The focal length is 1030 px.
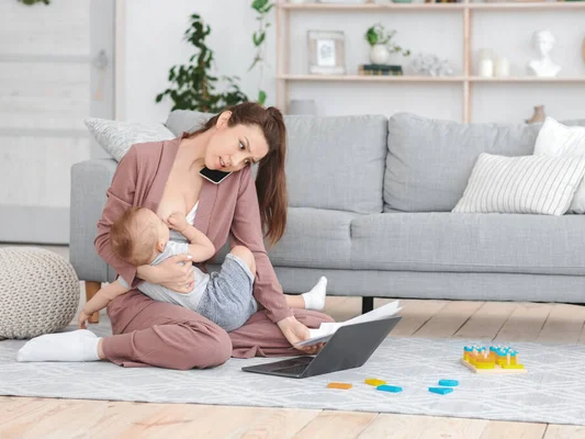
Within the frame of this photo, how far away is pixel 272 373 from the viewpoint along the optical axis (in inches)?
109

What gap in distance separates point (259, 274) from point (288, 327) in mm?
184

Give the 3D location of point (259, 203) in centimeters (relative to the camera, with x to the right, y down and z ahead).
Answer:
(-10, -5, 327)

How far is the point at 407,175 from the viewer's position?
4.03 metres

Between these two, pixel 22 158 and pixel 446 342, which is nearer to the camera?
pixel 446 342

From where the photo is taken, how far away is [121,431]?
2.22 meters

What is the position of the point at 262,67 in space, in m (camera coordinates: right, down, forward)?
(-0.18, -0.94, 6.36)

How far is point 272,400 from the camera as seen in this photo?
8.21 feet

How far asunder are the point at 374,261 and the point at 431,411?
1133 mm

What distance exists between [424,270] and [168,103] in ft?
11.0

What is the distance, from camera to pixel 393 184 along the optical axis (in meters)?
4.07

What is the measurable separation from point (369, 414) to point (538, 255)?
1.21 m

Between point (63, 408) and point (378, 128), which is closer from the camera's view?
point (63, 408)

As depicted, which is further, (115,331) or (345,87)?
(345,87)

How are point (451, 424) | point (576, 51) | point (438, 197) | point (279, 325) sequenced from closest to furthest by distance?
point (451, 424)
point (279, 325)
point (438, 197)
point (576, 51)

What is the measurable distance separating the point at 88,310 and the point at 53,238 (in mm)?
3436

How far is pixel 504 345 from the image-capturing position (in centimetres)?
338

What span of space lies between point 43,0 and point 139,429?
4.69 metres

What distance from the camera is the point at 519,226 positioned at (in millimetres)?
3400

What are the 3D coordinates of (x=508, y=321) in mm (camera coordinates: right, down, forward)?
(859, 403, 4076)

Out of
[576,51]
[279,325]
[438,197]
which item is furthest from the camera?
[576,51]

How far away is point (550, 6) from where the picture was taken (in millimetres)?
5816

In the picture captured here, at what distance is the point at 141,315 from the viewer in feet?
9.74
